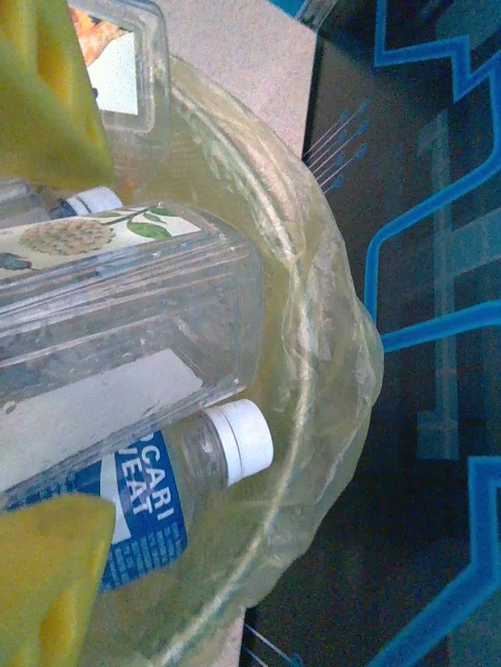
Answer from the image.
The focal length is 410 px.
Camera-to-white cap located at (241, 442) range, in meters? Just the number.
0.149
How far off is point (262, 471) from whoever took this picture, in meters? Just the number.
0.162
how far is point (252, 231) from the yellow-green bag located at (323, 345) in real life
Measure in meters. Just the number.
0.064
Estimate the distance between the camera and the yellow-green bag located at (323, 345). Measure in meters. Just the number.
0.173
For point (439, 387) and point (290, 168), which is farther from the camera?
point (439, 387)
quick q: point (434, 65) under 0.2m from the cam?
Nope
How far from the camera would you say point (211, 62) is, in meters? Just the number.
0.573
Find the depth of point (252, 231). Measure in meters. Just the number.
0.193
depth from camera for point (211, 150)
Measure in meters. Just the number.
0.186
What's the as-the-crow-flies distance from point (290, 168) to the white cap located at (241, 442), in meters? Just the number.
0.125
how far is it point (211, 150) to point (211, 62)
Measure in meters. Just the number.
0.493
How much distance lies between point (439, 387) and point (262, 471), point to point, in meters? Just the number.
0.186
